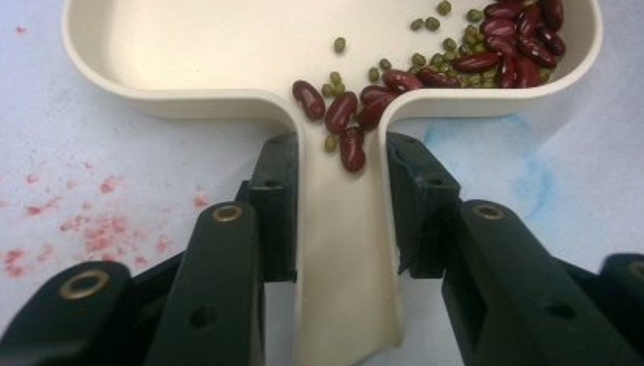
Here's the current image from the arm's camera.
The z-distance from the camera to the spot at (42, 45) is 5.1 inches.
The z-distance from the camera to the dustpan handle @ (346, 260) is 3.9 inches.
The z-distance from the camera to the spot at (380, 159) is 3.5 inches.
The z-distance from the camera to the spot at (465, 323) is 2.3 inches.
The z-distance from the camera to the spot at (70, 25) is 3.8 inches.
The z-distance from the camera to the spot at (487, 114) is 4.1 inches.
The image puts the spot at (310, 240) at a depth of 3.9 inches.
